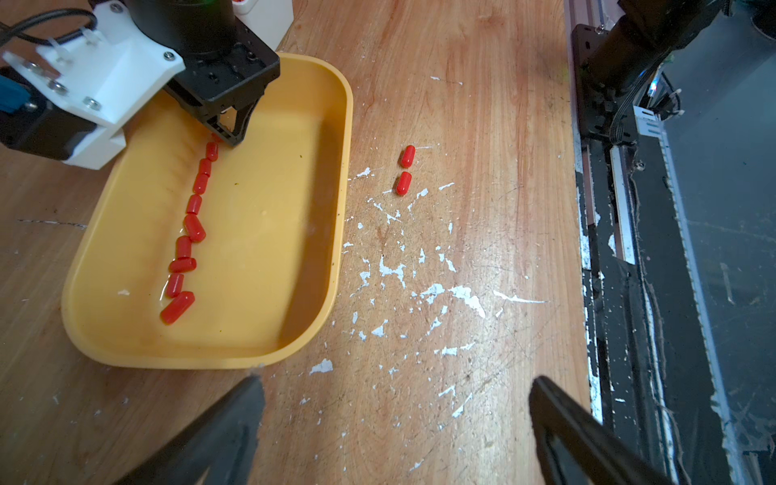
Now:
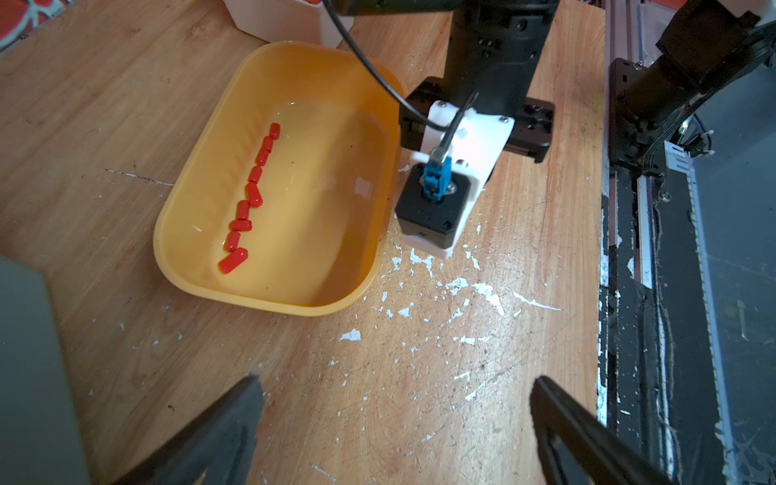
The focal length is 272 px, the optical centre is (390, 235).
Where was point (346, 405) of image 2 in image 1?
[323, 445]
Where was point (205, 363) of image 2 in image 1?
[159, 426]
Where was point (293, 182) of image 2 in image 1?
[242, 205]
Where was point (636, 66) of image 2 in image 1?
[598, 31]
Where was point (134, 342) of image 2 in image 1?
[72, 416]
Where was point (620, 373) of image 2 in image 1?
[611, 359]
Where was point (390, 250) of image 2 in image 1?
[357, 265]
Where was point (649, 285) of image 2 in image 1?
[632, 261]
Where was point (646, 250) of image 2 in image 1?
[626, 224]
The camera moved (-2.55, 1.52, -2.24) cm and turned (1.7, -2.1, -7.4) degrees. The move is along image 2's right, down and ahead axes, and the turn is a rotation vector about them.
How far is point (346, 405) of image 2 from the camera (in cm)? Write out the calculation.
Same point in image 1: (323, 445)
Lens distortion: small, but non-square pixels can throw off triangulation
Depth by eye ≈ 22.1 cm
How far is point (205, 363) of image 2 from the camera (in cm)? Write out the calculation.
Same point in image 1: (159, 426)
Lens distortion: small, but non-square pixels can throw off triangulation
Depth by eye ≈ 22.1 cm
